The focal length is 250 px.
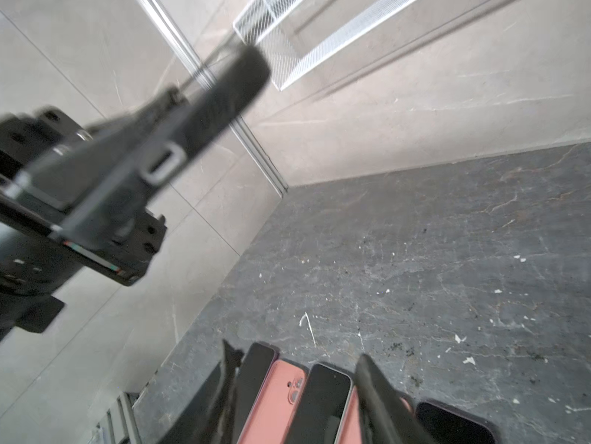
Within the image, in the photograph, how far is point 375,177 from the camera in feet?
2.05

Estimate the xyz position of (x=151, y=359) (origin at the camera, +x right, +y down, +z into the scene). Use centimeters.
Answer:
(-39.1, 34.9, 68.1)

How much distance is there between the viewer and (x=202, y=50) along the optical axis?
0.70 metres

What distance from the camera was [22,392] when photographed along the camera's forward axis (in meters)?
0.53

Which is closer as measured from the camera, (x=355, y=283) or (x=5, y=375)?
(x=355, y=283)

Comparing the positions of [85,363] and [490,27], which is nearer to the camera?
[490,27]

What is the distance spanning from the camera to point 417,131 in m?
0.53

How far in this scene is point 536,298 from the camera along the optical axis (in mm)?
281

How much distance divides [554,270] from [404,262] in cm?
17.3

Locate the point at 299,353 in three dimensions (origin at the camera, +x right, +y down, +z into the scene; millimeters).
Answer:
(6, 205, 415)

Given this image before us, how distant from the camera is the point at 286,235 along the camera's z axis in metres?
0.69

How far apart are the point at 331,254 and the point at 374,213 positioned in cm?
12.4

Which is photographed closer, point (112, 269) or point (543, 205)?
point (112, 269)

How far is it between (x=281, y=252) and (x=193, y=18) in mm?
602

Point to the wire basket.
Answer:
(303, 49)

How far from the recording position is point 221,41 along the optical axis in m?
0.64

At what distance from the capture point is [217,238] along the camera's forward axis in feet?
2.62

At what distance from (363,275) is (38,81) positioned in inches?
30.50
